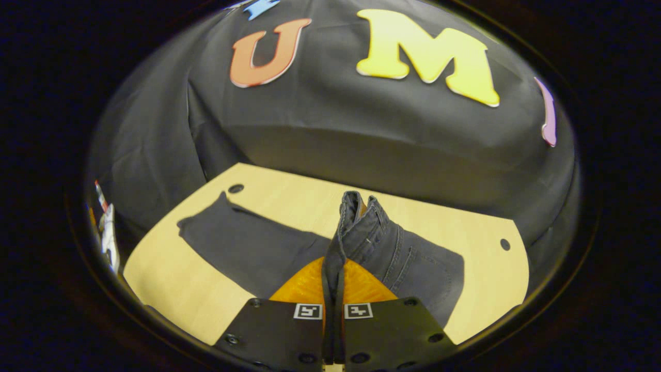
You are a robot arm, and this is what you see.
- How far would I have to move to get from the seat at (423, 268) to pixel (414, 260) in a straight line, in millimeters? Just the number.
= 26
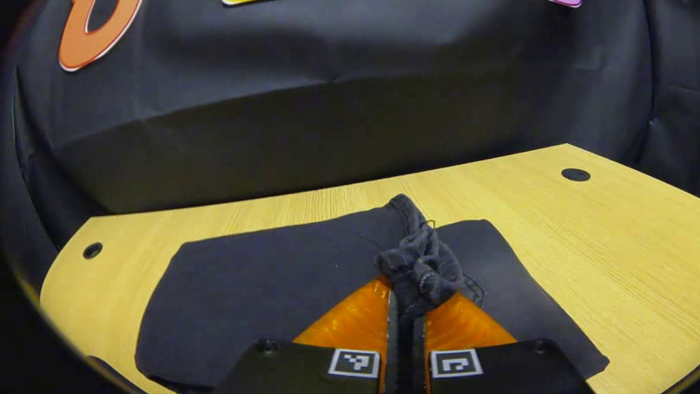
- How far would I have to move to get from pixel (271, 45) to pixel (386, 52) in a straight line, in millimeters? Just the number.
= 155
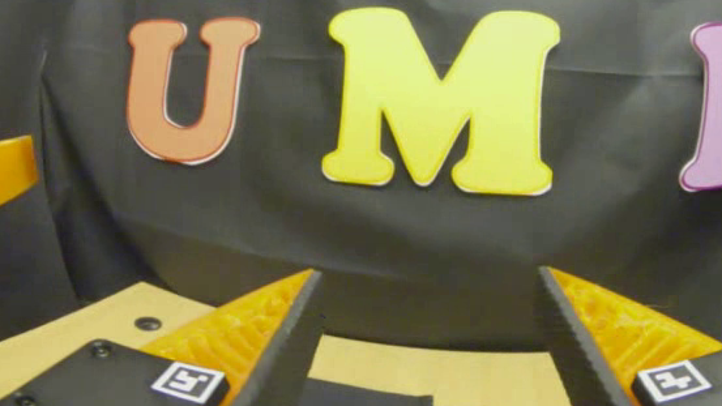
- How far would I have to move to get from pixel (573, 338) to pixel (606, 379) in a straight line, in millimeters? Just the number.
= 24
